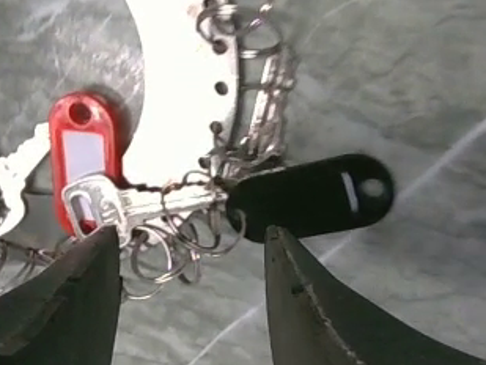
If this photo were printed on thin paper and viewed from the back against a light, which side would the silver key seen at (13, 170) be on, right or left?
right
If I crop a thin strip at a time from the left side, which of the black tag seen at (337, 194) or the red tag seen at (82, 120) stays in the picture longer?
the black tag
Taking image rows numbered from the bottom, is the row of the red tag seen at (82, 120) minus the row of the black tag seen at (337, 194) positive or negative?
positive
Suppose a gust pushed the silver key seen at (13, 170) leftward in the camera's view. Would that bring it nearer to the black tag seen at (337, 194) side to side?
no
